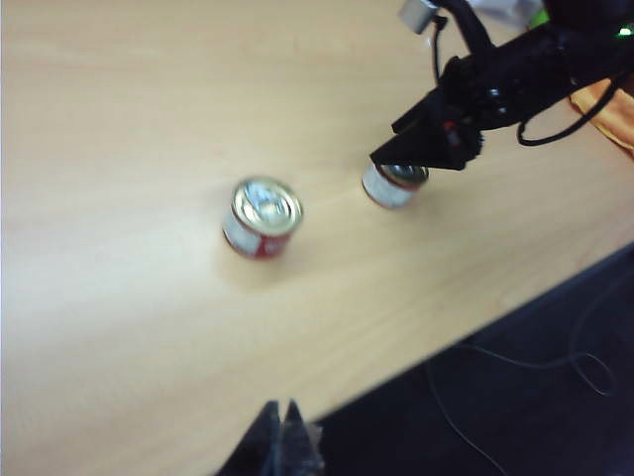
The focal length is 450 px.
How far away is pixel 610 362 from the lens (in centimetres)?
156.1

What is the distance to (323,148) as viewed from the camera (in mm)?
467

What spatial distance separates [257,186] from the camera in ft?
1.112

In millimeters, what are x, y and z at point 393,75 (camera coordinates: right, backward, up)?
(94, -617, 223)

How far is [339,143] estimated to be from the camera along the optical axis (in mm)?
481

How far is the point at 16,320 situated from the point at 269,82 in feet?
1.128

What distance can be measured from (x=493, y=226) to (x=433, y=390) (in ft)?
2.747

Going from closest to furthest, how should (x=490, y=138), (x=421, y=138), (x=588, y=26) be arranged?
(x=588, y=26)
(x=421, y=138)
(x=490, y=138)

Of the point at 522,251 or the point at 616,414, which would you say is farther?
the point at 616,414

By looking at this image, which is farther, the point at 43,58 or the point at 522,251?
the point at 522,251

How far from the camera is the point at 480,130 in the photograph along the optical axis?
36.2 centimetres

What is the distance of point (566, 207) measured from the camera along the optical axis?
0.590 meters

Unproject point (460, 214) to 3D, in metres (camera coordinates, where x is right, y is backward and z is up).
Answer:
(0.147, -0.492, 0.027)

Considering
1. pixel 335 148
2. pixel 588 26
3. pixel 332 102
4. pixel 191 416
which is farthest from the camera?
pixel 332 102

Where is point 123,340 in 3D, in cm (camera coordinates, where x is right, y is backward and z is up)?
(-12.5, -27.9, -6.3)

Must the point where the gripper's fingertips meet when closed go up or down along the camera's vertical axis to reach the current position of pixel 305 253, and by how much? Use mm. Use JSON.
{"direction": "up", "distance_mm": 26}

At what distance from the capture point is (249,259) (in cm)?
35.0

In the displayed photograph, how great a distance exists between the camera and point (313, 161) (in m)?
0.449

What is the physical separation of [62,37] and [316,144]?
0.254 meters

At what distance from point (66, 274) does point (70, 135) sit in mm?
127

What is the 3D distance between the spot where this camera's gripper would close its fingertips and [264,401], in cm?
20.9

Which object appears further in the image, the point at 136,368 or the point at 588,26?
the point at 588,26

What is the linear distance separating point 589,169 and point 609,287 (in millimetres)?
1390

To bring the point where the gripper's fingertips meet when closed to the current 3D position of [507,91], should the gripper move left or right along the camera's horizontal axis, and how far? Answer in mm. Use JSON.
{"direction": "right", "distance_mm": 142}

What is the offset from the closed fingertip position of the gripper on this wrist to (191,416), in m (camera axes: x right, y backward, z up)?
(-0.070, -0.174, -0.068)

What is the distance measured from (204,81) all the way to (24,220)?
0.748 ft

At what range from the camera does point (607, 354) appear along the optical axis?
1579 millimetres
